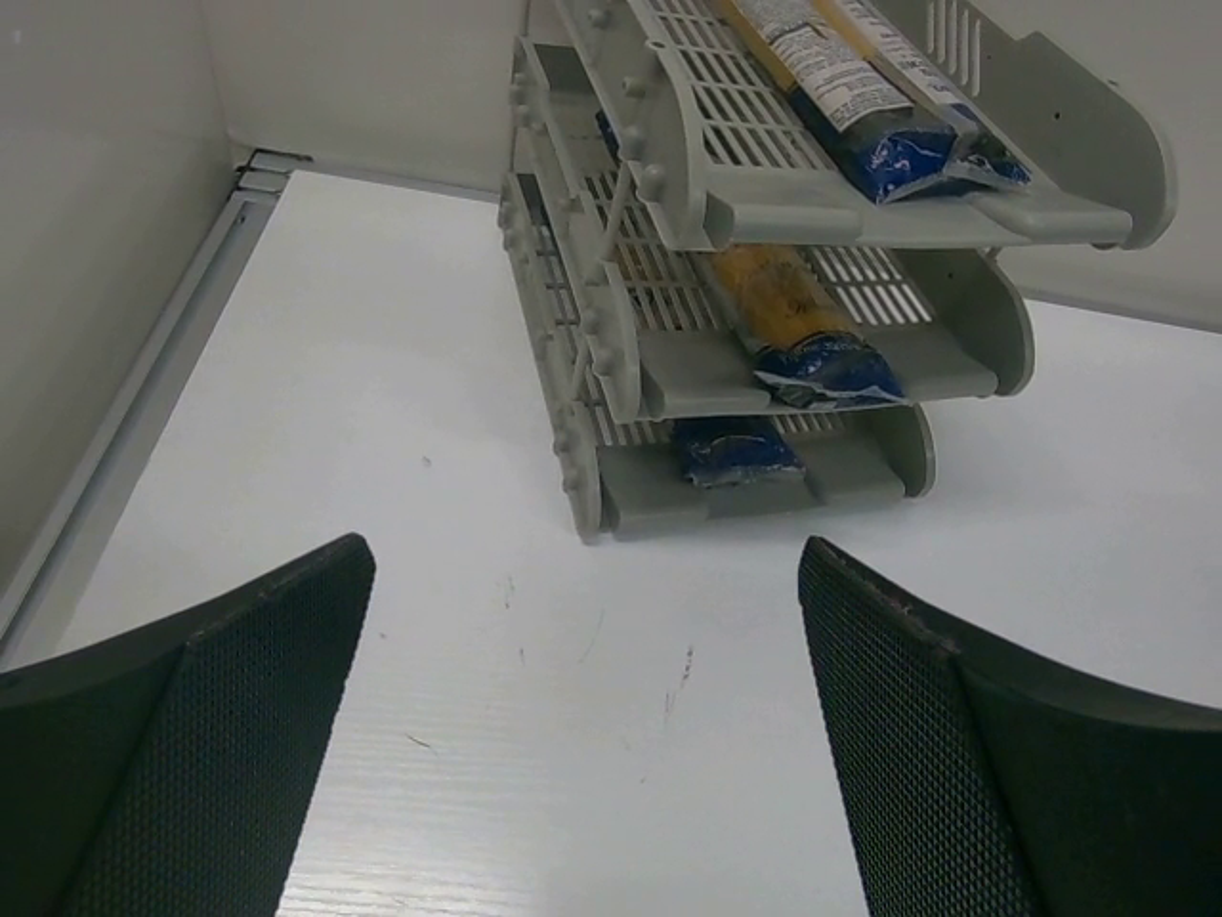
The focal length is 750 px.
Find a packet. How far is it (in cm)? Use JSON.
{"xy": [722, 449], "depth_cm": 45.2}
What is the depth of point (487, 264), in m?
0.585
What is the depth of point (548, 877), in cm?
33.5
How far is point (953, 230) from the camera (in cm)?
32.2
